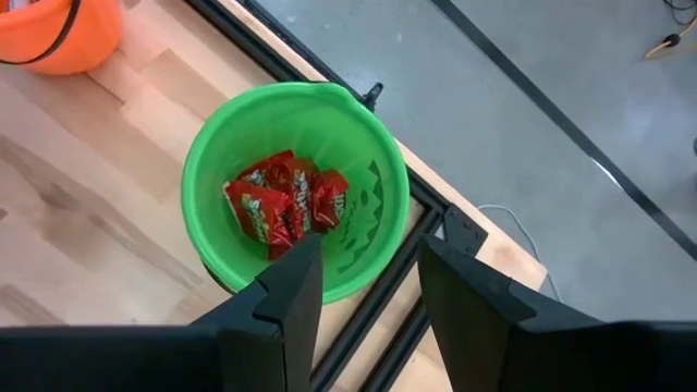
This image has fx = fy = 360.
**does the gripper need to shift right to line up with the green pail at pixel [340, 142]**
no

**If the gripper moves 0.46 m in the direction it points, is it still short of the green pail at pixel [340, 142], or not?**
no

